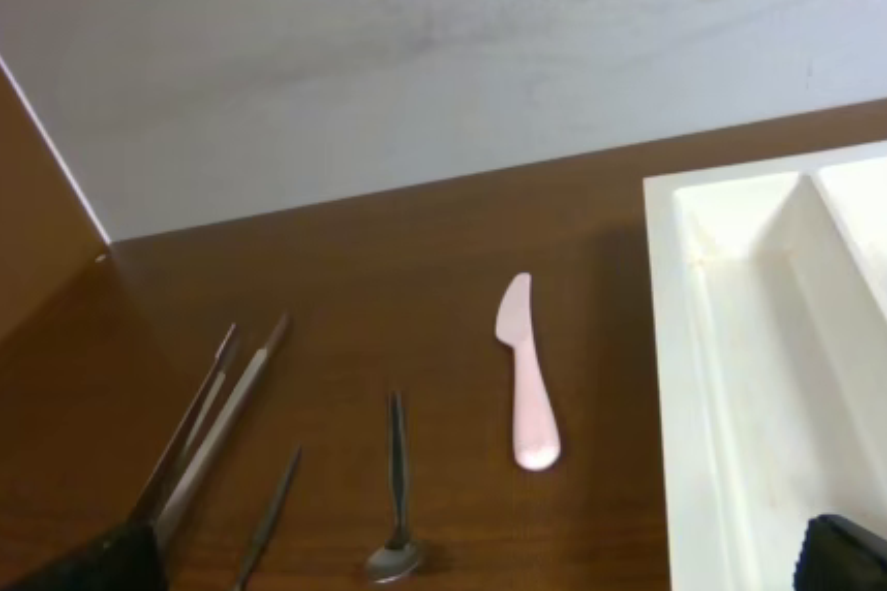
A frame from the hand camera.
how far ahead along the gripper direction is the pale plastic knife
About 18.6 cm.
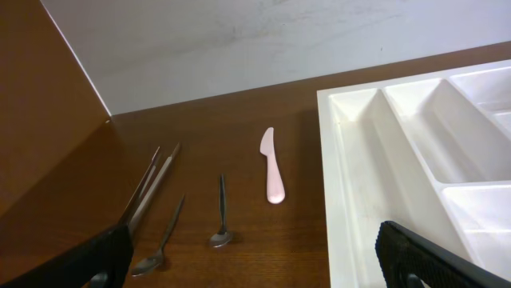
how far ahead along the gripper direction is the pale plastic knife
About 18.9 cm.
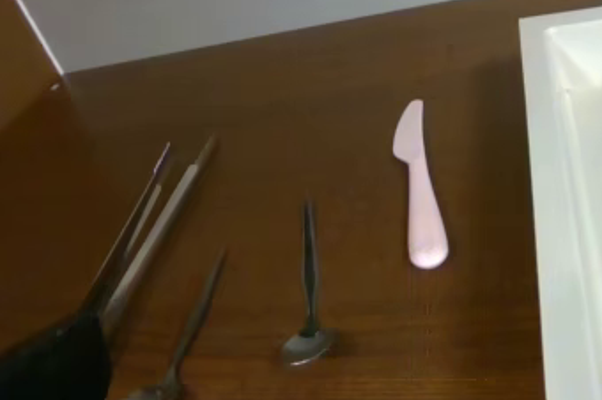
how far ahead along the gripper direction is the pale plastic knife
About 19.2 cm.
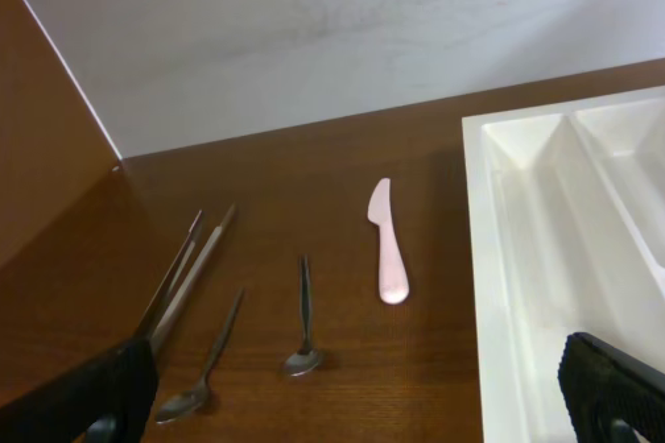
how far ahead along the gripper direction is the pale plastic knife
About 18.6 cm.
